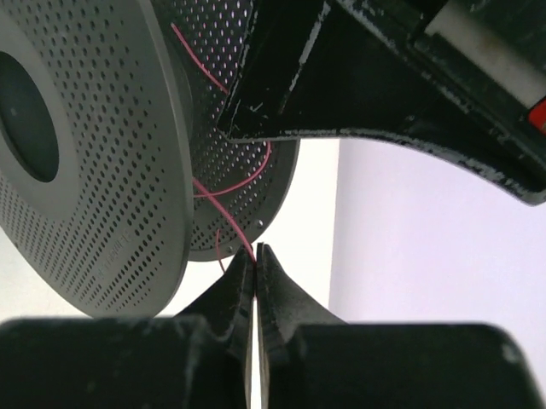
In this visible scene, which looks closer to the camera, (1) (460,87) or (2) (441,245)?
(1) (460,87)

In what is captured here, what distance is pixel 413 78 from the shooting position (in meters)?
0.10

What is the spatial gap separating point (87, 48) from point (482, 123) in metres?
0.11

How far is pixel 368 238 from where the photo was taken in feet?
2.20

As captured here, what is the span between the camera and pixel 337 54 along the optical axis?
0.362 ft

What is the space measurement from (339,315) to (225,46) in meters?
0.62

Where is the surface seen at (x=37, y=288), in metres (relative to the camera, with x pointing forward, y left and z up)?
(0.281, 0.186, -0.066)

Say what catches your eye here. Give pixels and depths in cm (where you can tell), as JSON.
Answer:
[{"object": "perforated flange", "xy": [66, 171], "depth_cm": 14.0}, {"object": "cable", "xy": [227, 215]}]

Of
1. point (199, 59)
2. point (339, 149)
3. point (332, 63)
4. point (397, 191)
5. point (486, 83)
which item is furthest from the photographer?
point (339, 149)

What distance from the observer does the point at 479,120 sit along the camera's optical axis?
0.291 feet

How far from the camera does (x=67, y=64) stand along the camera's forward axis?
113 mm

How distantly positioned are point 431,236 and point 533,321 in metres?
0.17

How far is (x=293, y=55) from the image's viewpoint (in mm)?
123

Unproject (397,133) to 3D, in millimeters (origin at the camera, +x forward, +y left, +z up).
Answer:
(108, -36, 21)

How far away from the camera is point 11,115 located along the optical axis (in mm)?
161

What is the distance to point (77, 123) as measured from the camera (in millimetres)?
122

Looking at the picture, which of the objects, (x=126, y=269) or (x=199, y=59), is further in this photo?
(x=199, y=59)

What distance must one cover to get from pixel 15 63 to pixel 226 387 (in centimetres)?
15.8
